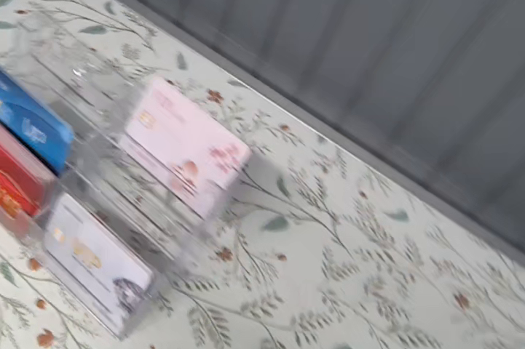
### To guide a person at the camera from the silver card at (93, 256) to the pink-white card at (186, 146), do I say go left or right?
Right.

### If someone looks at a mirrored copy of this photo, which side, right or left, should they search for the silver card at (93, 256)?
Right.

